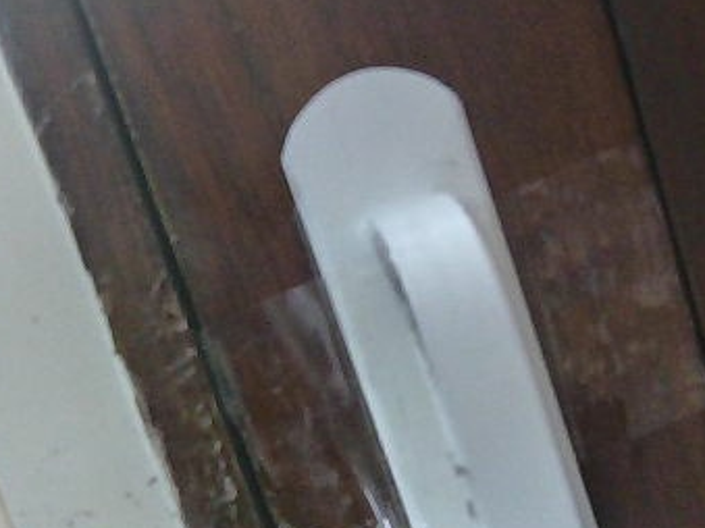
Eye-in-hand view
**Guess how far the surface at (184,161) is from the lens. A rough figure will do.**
15 centimeters.

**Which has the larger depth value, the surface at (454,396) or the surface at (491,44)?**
The surface at (491,44).

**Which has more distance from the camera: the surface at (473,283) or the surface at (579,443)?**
The surface at (579,443).

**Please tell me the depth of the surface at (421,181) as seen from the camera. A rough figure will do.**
15 centimeters.

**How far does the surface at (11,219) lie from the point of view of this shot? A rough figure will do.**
16 centimeters.

